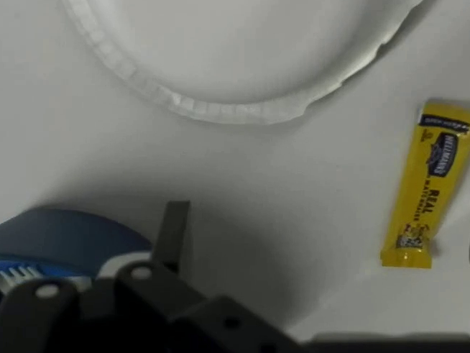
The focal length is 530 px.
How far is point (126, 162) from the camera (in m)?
0.288
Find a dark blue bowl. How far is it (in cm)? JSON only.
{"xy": [71, 235], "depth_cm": 27.3}
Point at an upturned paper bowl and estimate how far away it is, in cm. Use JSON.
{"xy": [240, 5], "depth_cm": 18.3}
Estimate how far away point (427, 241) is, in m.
0.297
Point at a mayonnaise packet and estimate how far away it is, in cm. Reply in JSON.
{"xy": [430, 192], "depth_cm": 27.5}
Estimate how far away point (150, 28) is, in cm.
19.2
